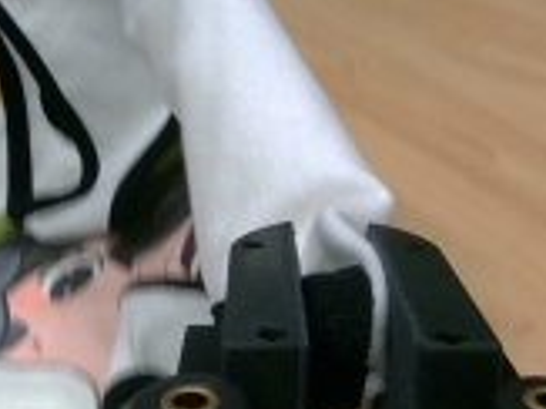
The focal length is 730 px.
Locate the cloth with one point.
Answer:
[189,1]

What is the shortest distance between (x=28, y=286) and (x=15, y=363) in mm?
36

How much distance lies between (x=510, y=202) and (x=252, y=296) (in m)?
0.212

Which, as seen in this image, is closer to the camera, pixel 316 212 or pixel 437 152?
pixel 316 212

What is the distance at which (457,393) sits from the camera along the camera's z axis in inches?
2.89

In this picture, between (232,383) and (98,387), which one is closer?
(232,383)

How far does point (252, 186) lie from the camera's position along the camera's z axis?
0.354ft

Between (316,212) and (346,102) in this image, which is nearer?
(316,212)

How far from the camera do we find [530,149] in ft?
0.978

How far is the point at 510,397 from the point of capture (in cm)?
7.1

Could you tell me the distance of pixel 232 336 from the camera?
0.073m

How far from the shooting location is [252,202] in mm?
107

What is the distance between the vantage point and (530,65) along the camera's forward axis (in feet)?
1.157

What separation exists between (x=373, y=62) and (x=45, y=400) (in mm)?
236

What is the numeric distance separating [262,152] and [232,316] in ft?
0.127

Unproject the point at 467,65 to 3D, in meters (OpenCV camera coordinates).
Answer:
(0.094, -0.067, 0.359)

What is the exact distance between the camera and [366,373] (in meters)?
0.089

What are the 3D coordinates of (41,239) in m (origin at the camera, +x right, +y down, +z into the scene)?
(-0.089, 0.014, 0.278)
